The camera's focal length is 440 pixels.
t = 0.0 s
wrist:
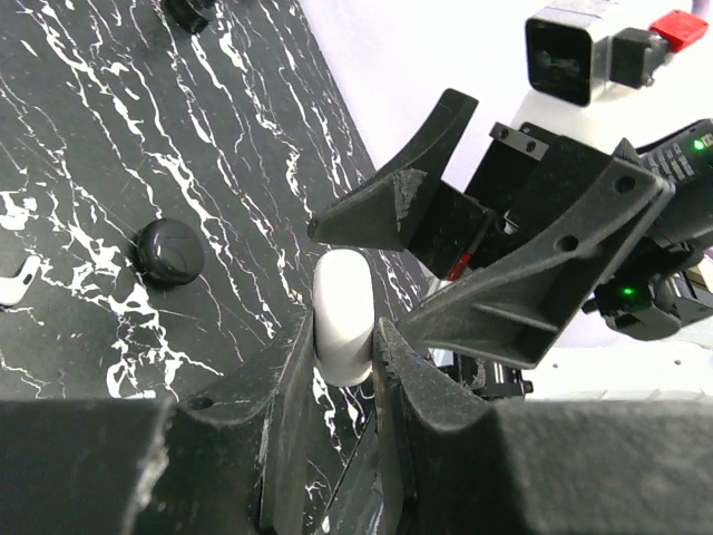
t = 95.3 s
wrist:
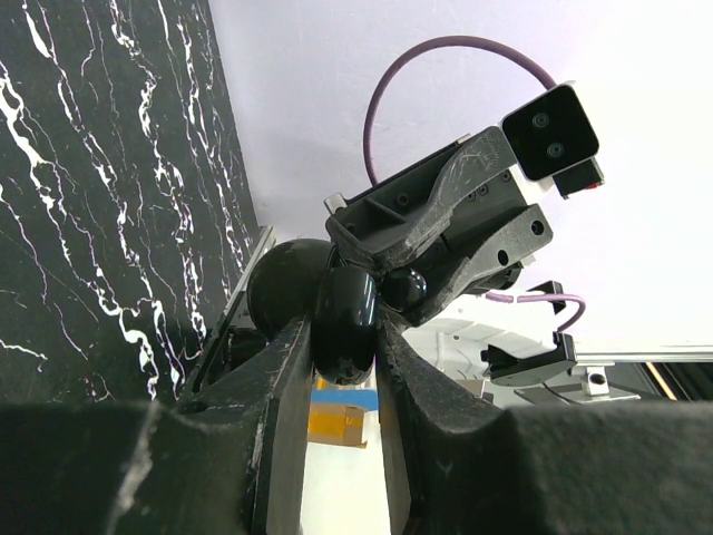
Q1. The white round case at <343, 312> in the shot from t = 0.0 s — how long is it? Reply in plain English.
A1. The length of the white round case at <343, 312> in the shot from t = 0.0 s is about 4.7 centimetres.

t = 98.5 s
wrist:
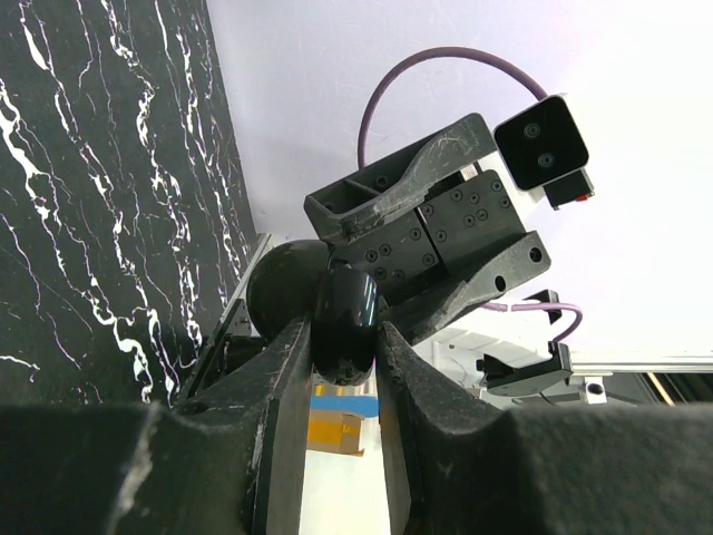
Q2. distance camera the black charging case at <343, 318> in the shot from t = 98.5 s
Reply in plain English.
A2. The camera's distance to the black charging case at <343, 318> in the shot from t = 98.5 s comes out to 13.3 centimetres.

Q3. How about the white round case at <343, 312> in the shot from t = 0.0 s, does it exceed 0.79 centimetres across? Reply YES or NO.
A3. YES

